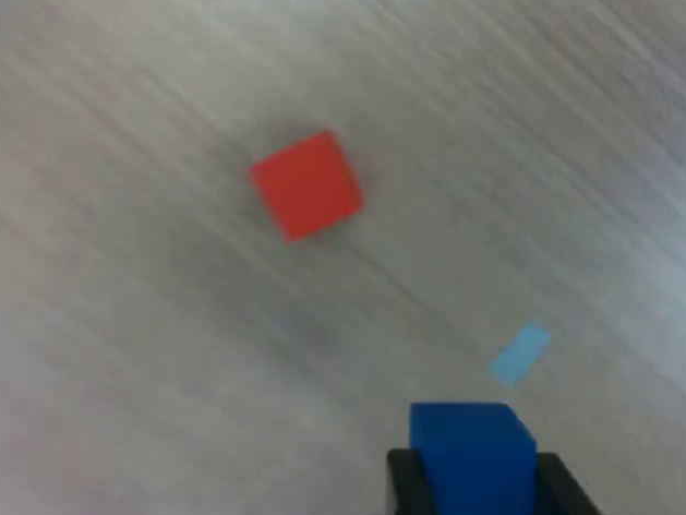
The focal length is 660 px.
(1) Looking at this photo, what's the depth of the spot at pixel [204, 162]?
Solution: It's about 22.0 cm away.
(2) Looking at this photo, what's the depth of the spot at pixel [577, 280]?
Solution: It's about 22.4 cm away.
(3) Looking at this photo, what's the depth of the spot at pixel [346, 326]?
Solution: It's about 23.3 cm away.
